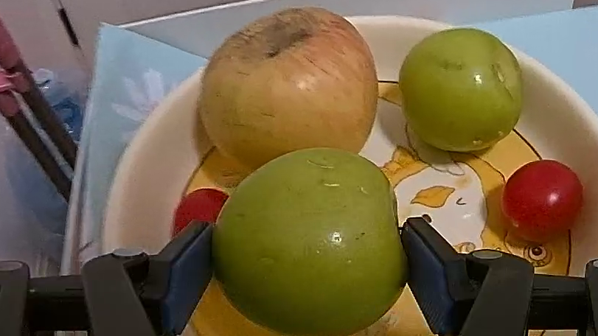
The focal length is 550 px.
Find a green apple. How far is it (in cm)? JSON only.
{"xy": [310, 259], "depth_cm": 12.3}
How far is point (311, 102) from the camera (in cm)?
19.6
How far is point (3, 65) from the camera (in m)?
0.387
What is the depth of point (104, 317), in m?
0.080
